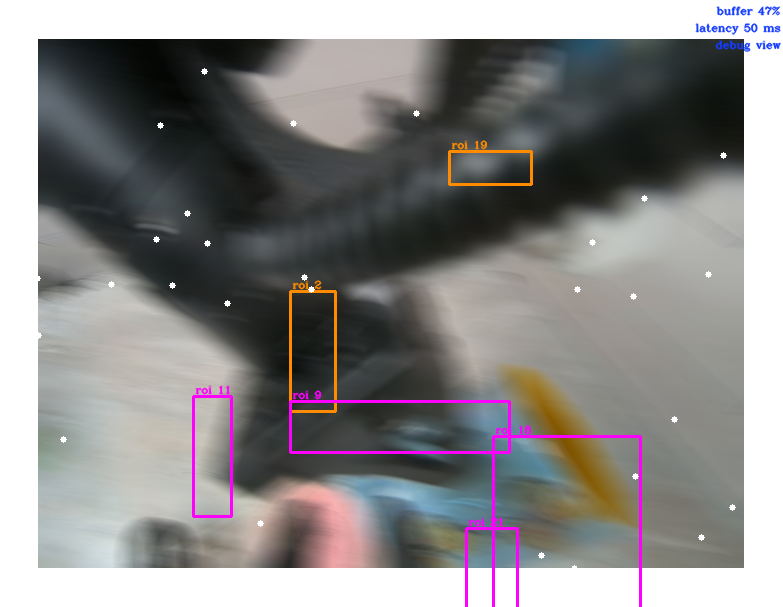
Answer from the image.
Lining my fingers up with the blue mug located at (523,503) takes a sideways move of three inches right.
